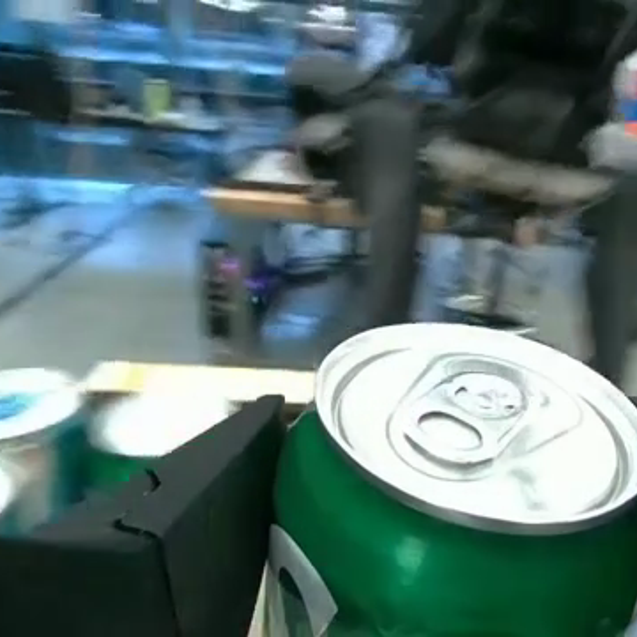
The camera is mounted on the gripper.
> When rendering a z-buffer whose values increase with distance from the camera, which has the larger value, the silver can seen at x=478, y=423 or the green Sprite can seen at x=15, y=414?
the green Sprite can
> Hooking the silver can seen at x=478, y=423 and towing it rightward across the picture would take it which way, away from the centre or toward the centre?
away from the centre
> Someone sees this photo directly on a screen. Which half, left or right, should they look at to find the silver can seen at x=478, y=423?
right
